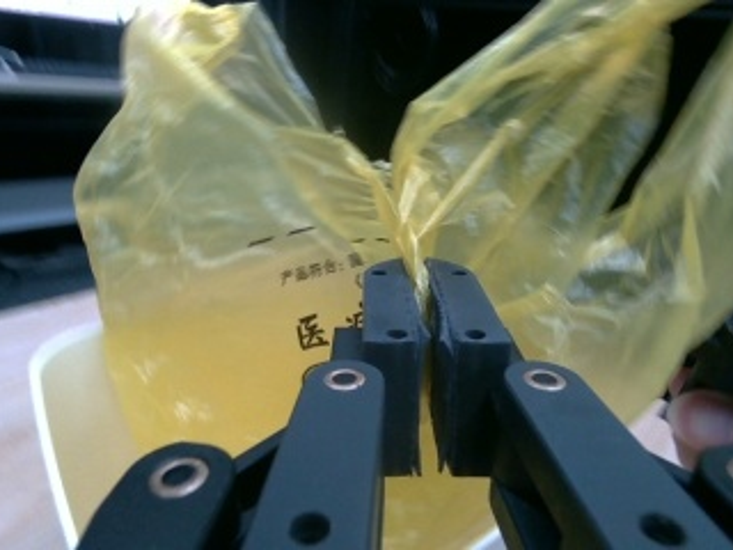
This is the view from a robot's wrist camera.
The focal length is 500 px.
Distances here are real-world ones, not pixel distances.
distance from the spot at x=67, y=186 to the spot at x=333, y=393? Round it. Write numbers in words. seventy-seven inches
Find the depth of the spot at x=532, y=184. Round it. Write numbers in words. six inches
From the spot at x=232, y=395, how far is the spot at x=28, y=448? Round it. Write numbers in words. ten inches
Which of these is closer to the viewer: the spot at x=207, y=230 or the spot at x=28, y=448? the spot at x=207, y=230
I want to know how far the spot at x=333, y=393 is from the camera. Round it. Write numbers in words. three inches
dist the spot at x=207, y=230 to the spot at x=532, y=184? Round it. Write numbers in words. four inches
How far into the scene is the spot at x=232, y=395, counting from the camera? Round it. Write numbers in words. six inches
